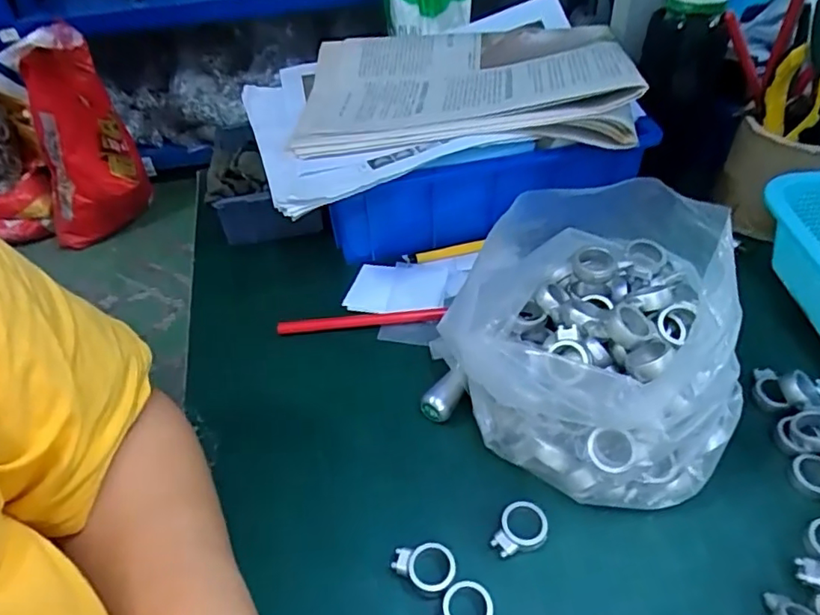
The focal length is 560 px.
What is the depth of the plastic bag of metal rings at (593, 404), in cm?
34.7
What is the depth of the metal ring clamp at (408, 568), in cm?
30.9
